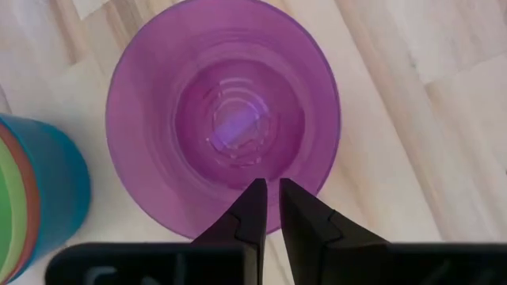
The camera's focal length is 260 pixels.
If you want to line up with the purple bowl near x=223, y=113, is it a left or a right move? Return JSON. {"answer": "left"}
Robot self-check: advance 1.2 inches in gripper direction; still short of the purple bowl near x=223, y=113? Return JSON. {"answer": true}
